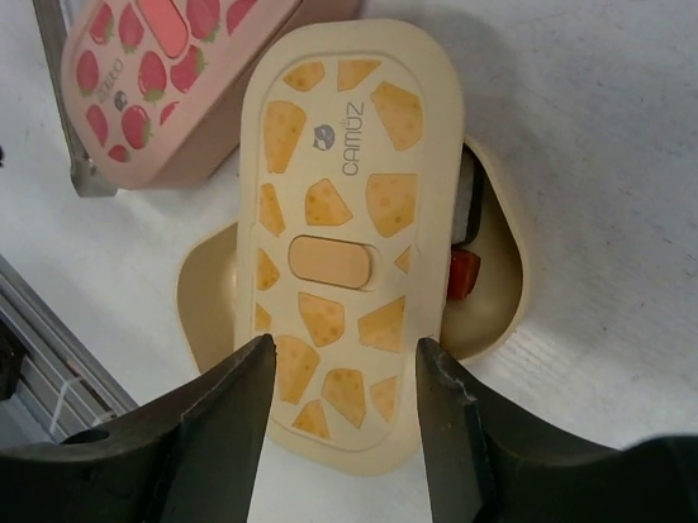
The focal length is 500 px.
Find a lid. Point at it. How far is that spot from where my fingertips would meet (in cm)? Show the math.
Where the fingertips would meet: pixel (344, 347), depth ≈ 14.9 cm
Lid: pixel (352, 120), depth ≈ 19.6 cm
Forward = object depth - fingertip depth = 19.6 - 14.9 = 4.7 cm
Right of the fingertips ≈ 0.1 cm
Down from the fingertips ≈ -8.4 cm
Straight-line distance = √(forward² + right² + down²) = √(4.7² + 0.1² + (-8.4)²) = 9.6 cm
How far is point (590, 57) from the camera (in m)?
0.200
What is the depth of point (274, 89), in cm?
21.1
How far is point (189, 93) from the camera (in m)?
0.240
